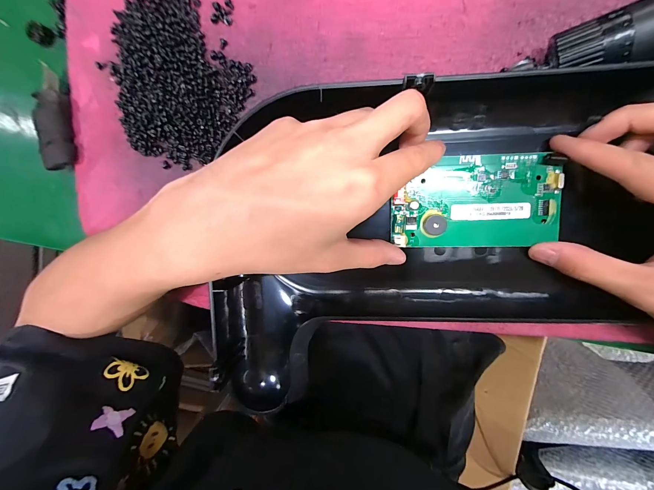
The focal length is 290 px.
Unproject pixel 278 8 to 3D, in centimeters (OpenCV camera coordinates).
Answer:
(-3.3, -16.2, 19.5)

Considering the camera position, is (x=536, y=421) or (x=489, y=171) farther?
(x=536, y=421)

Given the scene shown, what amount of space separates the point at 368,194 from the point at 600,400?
0.724 metres

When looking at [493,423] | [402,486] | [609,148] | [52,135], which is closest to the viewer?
[609,148]

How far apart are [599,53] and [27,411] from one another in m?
0.403

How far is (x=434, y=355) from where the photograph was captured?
0.388 m

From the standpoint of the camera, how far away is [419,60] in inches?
7.49

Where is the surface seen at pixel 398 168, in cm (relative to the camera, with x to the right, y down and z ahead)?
(3.6, -3.9, 14.4)

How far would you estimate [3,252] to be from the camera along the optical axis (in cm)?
27.9

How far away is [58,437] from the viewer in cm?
18.0

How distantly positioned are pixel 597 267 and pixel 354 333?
0.254 meters

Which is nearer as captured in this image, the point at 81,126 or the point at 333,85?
the point at 333,85

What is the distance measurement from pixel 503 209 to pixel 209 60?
0.737 ft

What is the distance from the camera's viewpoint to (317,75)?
7.75 inches

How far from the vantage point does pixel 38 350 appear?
0.203 metres

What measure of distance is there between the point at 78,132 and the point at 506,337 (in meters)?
0.598

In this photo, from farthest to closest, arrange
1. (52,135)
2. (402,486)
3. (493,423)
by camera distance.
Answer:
(493,423) > (402,486) > (52,135)

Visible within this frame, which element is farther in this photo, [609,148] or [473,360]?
[473,360]

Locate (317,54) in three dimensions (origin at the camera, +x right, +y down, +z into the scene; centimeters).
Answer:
(-0.6, -13.0, 19.6)

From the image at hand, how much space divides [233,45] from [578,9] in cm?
22.3

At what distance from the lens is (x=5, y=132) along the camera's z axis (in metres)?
0.227

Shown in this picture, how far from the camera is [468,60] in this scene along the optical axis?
188 mm

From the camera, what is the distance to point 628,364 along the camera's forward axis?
606 mm
